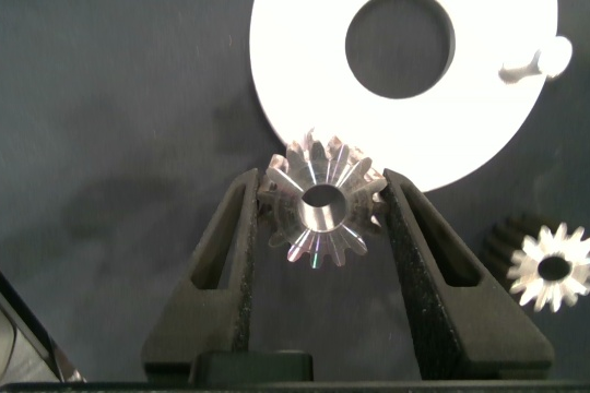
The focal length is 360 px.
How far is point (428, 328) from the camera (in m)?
0.079
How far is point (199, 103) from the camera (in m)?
0.176
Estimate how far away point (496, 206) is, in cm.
18.1
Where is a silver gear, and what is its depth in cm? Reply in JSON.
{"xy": [557, 246], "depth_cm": 15.9}
